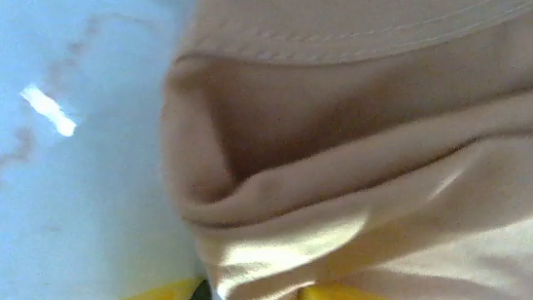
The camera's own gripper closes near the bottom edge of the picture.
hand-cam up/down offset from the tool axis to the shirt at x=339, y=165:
36 mm up
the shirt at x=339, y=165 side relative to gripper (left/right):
Right
